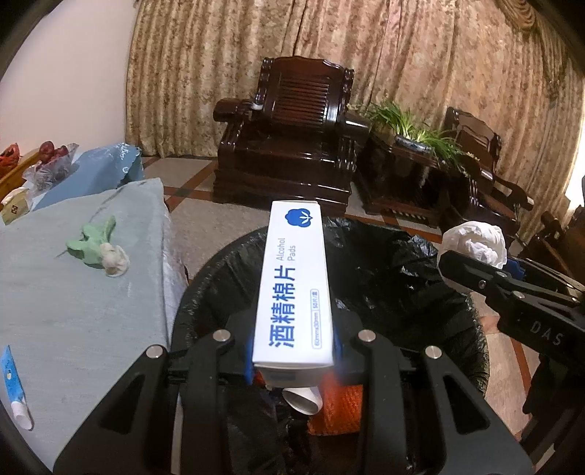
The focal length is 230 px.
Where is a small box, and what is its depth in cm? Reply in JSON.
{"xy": [293, 334], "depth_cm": 8.0}
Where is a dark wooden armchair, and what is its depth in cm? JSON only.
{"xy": [291, 142], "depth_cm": 136.8}
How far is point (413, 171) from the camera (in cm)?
179.5
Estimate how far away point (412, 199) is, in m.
1.513
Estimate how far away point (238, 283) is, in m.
0.259
